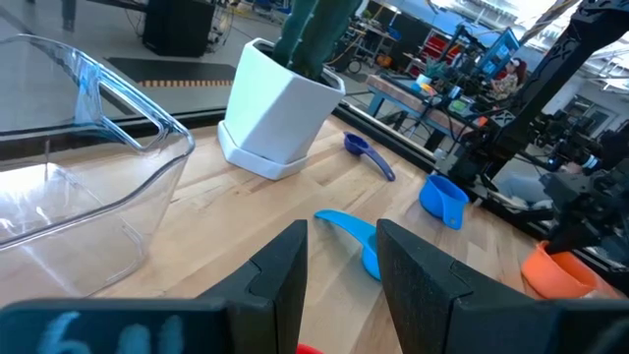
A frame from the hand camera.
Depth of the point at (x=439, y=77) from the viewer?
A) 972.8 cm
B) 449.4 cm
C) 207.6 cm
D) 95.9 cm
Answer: C
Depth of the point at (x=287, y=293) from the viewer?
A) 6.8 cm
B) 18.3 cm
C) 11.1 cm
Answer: A
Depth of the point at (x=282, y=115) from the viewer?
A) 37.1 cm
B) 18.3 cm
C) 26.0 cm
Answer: A
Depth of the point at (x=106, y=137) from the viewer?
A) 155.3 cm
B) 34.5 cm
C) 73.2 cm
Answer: B
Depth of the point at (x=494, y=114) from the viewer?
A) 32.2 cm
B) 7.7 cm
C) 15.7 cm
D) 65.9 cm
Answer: D
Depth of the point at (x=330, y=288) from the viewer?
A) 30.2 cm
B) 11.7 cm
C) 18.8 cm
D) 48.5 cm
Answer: A
